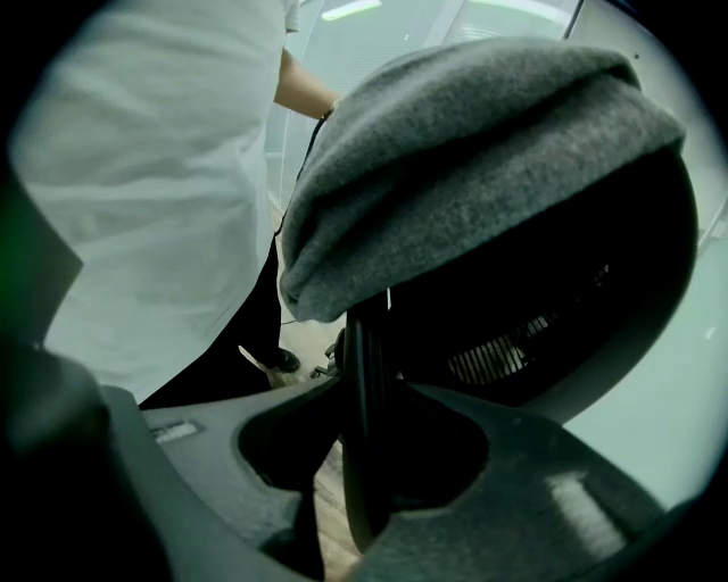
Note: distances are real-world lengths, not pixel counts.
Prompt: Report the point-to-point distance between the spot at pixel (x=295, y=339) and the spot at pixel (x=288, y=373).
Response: 245 mm.

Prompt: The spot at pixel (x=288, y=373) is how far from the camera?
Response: 1015 mm.

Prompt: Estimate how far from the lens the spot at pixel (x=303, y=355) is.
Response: 1107 mm.

